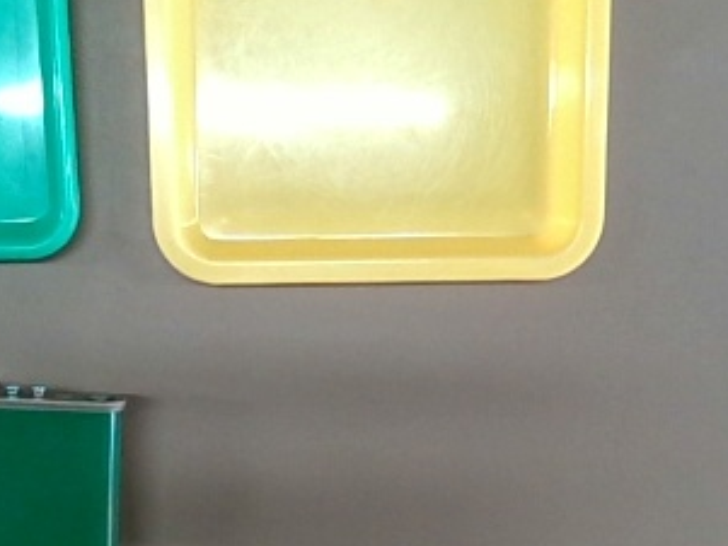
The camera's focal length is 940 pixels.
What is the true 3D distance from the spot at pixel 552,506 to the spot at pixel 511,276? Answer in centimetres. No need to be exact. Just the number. 16
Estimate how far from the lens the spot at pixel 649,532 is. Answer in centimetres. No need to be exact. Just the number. 61
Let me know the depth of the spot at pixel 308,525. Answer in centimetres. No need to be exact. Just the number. 58
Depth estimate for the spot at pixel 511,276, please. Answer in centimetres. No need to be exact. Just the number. 56
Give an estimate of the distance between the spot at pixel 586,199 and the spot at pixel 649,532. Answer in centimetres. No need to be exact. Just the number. 22
